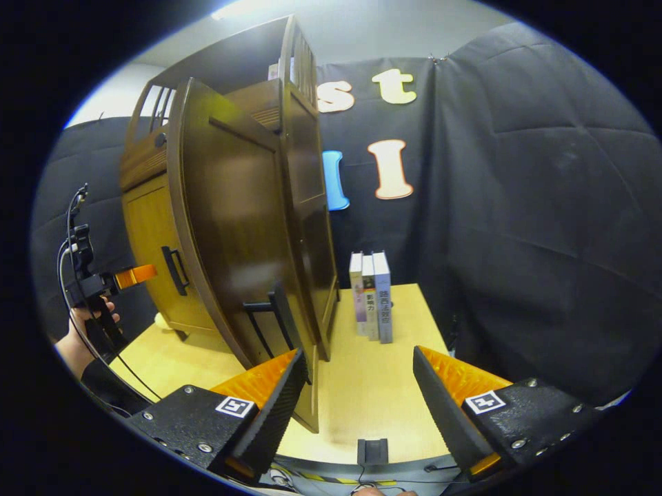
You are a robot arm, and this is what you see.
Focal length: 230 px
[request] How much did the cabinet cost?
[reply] I can't tell its price from the photo.
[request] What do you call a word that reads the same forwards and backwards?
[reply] It is called a palindrome.
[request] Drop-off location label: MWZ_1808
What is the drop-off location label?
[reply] The drop-off location label is MWZ_1808.
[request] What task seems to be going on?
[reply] Opening or closing a cabinet door.
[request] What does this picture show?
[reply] A fisheye view shows a gripper with orange fingertips facing a brown wooden cabinet with an open door and a few upright books on a light table, with dark cloth behind them.
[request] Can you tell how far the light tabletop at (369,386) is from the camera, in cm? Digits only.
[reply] 40
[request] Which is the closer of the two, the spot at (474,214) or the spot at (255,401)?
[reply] spot at (255,401)
